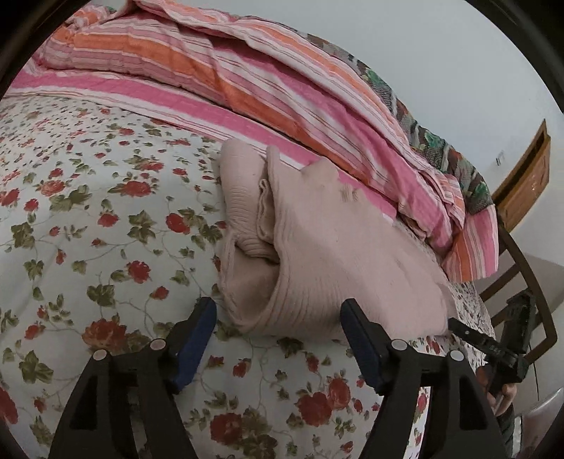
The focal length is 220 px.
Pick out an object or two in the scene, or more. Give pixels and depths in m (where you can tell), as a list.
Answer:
- pink-and-orange striped quilt (212,81): 0.265 m
- floral bedsheet (88,230)
- pale pink ribbed sweater (317,254): 0.146 m

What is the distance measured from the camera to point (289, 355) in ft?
0.384

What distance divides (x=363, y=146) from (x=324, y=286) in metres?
0.351

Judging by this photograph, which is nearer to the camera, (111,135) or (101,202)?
(101,202)

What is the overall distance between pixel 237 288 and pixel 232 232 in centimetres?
4.7

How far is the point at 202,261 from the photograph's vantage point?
0.132 meters

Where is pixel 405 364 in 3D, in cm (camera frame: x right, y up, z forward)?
(4.6, -4.3, 6.0)

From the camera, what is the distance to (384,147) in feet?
1.213

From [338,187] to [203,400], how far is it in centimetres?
33.3

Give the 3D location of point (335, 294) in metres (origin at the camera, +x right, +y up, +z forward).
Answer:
(0.035, -0.030, 0.127)

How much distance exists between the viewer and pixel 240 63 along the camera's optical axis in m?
0.254

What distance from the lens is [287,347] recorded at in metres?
0.120

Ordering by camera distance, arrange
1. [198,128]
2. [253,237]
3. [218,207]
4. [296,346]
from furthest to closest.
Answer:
[198,128], [218,207], [253,237], [296,346]

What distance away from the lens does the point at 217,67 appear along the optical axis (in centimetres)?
24.7

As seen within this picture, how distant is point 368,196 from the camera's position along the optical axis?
424 mm

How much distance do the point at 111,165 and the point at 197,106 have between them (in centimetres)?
21.4

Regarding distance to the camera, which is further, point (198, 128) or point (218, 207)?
point (198, 128)

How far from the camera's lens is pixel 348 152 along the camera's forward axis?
14.96 inches
